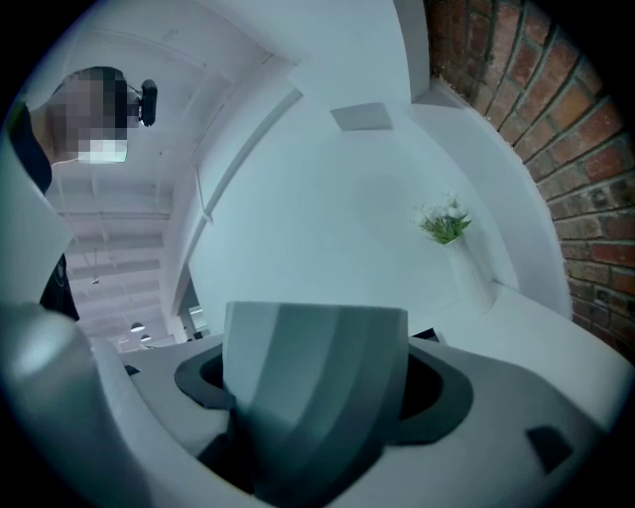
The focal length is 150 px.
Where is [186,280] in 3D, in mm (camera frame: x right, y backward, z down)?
(-2243, -2030, 415)

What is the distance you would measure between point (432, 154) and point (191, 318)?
20.834 feet

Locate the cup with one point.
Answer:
(315, 382)

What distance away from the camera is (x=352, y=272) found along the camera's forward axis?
0.61 m

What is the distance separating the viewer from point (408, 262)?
50.3 cm

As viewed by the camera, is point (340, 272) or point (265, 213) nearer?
point (340, 272)

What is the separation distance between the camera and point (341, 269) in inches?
24.87

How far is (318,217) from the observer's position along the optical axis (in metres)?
0.66

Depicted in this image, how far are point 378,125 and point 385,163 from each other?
0.17m

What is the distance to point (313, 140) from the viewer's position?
2.117ft

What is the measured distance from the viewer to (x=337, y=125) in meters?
0.57

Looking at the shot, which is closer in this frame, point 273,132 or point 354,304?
point 354,304

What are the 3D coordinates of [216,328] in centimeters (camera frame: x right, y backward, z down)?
(-112.1, -136.7, 80.5)

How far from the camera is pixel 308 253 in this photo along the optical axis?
2.318 ft

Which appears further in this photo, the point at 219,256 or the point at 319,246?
the point at 219,256

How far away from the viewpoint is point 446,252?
356 mm

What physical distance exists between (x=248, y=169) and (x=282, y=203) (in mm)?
451

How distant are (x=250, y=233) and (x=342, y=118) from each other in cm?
80.2
